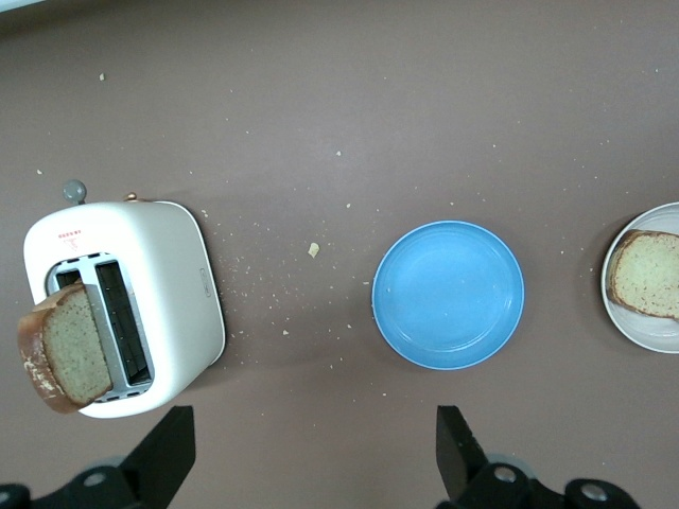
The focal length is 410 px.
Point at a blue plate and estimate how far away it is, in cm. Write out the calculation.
Position in the image: (449, 281)
Edges: (372, 295), (523, 295)
Size in pixels = 523 - 372 = 151 px
Actual size: about 19.7 cm
Distance from the camera = focal length * actual size / size in pixels = 410 * 19.7 / 151 = 53.5 cm
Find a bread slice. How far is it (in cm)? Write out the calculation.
Position in the image: (59, 344)
Edges: (46, 299), (78, 409)
Size in pixels = sqrt((78 - 46)^2 + (409 - 299)^2) = 115 px
Actual size: about 10.3 cm
Distance from the camera = focal length * actual size / size in pixels = 410 * 10.3 / 115 = 36.7 cm
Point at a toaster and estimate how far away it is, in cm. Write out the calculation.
Position in the image: (138, 255)
Edges: (91, 204), (172, 398)
Size in pixels = sqrt((172 - 91)^2 + (398 - 204)^2) = 210 px
Actual size: about 21.1 cm
Distance from the camera = focal length * actual size / size in pixels = 410 * 21.1 / 210 = 41.2 cm
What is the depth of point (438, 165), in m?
0.541
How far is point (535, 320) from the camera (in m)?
0.558
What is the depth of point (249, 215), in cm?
55.5
